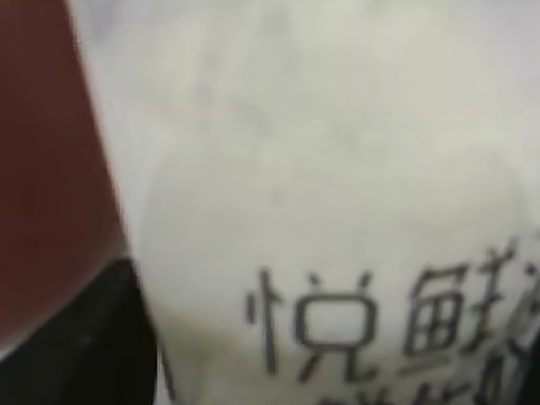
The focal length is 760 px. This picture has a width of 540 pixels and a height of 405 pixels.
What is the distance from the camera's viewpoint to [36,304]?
0.490ft

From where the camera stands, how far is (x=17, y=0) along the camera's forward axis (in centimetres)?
12.2

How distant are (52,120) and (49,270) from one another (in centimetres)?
2.9

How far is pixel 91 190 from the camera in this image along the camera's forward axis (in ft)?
0.48

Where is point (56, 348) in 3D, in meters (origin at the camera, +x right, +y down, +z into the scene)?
(-0.025, 0.017, 0.095)

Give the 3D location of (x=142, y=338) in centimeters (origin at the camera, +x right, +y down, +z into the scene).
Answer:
(-1.8, 1.9, 11.2)

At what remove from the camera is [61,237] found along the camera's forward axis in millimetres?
145

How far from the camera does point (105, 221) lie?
0.506 feet

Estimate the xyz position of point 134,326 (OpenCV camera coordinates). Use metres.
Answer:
(-0.019, 0.017, 0.109)

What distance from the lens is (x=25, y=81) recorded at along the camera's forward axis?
127 millimetres

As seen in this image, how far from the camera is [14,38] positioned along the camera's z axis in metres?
0.12

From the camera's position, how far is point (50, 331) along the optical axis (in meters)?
0.10

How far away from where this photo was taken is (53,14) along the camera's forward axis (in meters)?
0.13
